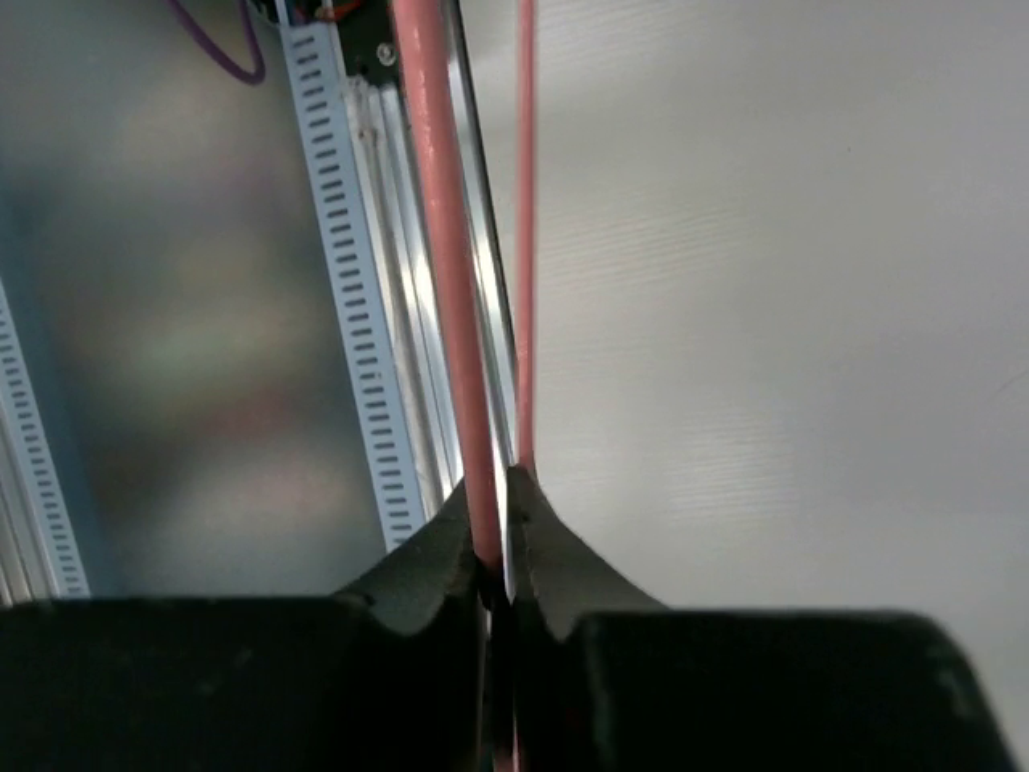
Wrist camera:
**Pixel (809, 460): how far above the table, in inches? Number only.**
0.0

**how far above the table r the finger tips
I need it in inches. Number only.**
11.1

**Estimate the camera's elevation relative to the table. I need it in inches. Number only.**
16.4

